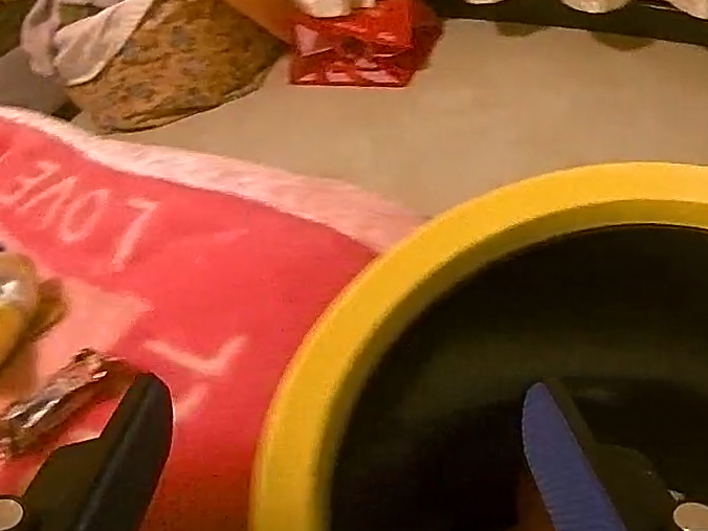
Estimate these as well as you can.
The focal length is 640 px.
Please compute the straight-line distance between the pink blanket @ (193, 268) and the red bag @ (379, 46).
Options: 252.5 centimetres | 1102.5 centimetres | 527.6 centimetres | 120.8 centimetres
120.8 centimetres
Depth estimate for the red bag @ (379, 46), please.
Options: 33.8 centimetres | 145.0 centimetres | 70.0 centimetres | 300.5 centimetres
145.0 centimetres
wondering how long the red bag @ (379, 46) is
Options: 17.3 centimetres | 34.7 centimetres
34.7 centimetres
